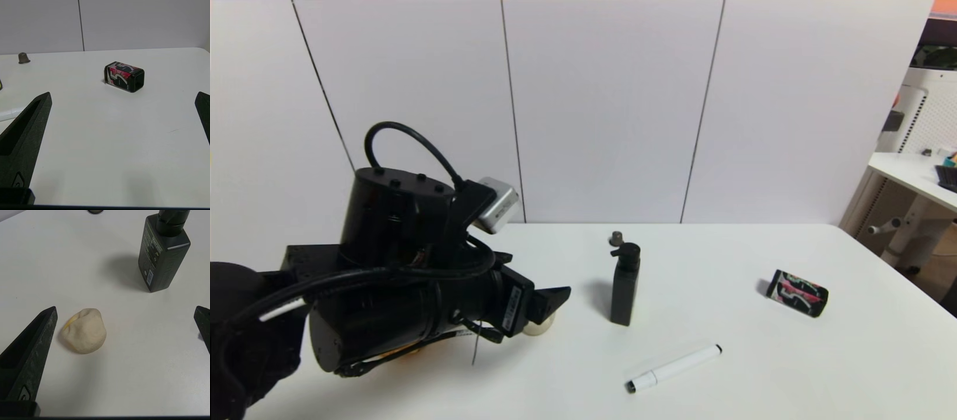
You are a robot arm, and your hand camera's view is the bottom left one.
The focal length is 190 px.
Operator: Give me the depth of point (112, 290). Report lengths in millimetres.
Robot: 314
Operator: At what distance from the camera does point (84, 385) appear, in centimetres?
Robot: 25.9
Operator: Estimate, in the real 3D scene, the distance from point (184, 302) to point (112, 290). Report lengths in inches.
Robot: 4.6
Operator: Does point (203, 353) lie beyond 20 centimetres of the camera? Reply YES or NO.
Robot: YES
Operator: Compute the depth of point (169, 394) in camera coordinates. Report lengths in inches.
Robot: 9.8
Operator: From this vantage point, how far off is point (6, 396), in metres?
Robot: 0.063
